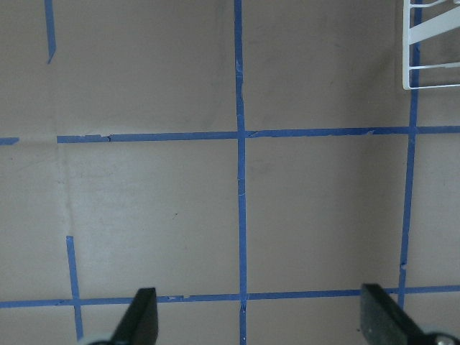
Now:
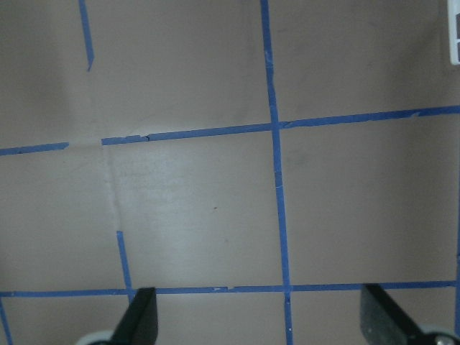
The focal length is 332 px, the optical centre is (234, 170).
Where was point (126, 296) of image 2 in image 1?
[72, 307]
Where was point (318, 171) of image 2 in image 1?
[280, 181]
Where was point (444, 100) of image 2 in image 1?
[395, 121]
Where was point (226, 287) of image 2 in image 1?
[181, 296]
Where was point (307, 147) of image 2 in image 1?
[271, 157]
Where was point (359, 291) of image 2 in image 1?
[312, 298]
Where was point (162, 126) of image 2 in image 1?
[125, 127]
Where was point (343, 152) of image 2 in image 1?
[304, 164]
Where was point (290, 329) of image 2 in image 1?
[244, 338]
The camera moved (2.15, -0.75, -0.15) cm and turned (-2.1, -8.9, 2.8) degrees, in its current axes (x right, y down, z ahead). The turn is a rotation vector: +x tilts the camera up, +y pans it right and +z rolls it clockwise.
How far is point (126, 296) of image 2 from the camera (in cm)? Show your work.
Same point in image 1: (72, 307)
Lens distortion: small
Corrected for the turn = (72, 307) rotated by (2.1, 8.9, -2.8) degrees = (139, 291)
Disparity in x = 139 - 126 = 13 px
Pixels from centre = 139 - 234 = -95 px
Depth = (focal length · move right - pixels from centre · move ahead) / disparity = (332 · 2.15 - (-95) · (-0.15)) / 13 = (713.8 - 14.25) / 13 = 699.55 / 13 = 53.8 cm
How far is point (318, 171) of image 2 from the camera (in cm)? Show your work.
Same point in image 1: (280, 181)
Lens distortion: small
Corrected for the turn = (280, 181) rotated by (2.1, 8.9, -2.8) degrees = (334, 165)
Disparity in x = 334 - 318 = 16 px
Pixels from centre = 334 - 234 = 100 px
Depth = (focal length · move right - pixels from centre · move ahead) / disparity = (332 · 2.15 - 100 · (-0.15)) / 16 = (713.8 - (-15)) / 16 = 728.8 / 16 = 45.5 cm
